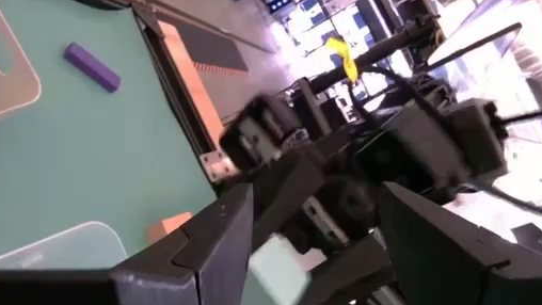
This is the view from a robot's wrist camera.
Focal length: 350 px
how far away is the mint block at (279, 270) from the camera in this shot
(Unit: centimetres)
Its depth is about 17 centimetres.
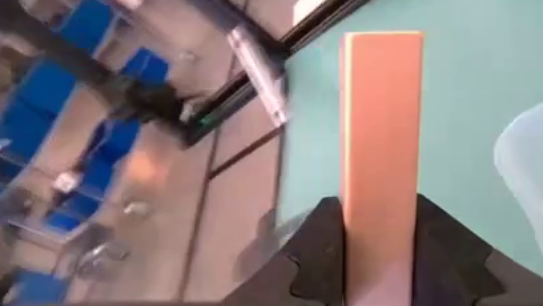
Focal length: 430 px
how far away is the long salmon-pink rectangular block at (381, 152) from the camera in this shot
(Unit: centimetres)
Its depth is about 8 centimetres.
